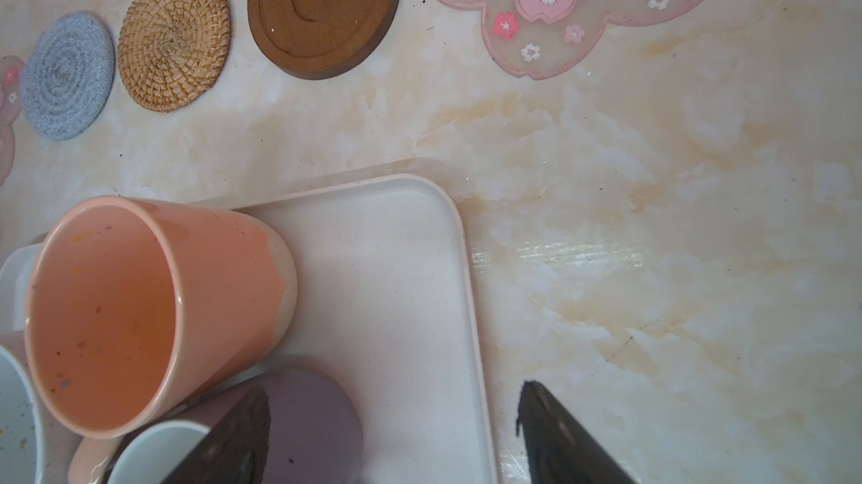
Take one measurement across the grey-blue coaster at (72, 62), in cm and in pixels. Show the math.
Real size ~ 10.7 cm
Opposite edges: (39, 134), (98, 20)
Apparent size = sqrt((98 - 39)**2 + (134 - 20)**2) = 128 px
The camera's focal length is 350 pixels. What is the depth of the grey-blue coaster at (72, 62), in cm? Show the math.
Depth = focal length * real size / apparent size = 350 * 10.7 / 128 = 29.3 cm
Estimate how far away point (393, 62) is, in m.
0.223
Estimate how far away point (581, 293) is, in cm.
18.0
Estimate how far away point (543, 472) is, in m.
0.083
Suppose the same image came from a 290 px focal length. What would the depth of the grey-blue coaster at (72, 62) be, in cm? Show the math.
Depth = focal length * real size / apparent size = 290 * 10.7 / 128 = 24.2 cm
